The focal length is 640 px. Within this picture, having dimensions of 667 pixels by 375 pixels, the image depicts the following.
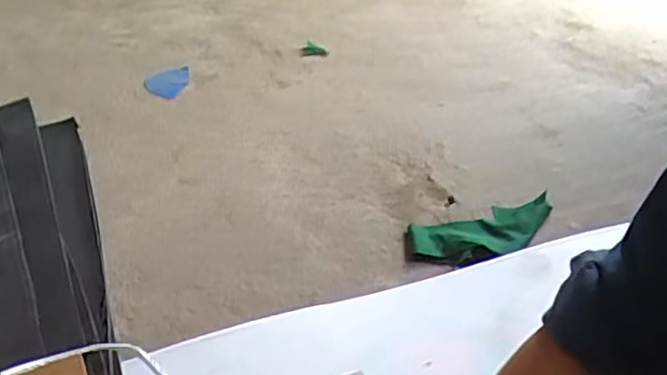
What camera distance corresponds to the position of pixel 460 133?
122.0 centimetres

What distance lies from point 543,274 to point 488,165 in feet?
1.061

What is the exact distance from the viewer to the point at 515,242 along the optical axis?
0.924 meters

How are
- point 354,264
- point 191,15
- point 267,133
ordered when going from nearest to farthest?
1. point 354,264
2. point 267,133
3. point 191,15

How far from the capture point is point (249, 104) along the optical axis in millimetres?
1262

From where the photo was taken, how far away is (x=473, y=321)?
75.2cm

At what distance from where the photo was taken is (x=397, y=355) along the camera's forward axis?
27.82 inches

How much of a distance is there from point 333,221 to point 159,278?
0.272 meters

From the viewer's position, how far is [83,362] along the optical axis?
60.2 centimetres

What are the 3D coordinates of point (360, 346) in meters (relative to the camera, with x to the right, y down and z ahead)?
(0.030, 0.178, 0.710)

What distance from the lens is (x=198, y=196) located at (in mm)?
998

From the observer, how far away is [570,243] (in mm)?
884

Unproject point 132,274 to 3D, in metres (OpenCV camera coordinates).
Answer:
(-0.269, 0.116, 0.848)

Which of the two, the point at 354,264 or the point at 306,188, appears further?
the point at 306,188

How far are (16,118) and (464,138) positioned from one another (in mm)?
784

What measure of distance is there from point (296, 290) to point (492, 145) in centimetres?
53.7

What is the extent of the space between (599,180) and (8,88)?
3.763 ft

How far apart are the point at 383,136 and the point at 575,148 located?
0.377 metres

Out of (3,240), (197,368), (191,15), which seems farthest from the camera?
(191,15)

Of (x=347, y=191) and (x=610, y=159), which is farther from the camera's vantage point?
(x=610, y=159)

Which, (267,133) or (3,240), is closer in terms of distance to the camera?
(3,240)

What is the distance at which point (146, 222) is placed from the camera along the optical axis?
93.7cm

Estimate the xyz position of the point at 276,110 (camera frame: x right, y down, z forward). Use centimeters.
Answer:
(-11.3, -15.2, 125.3)
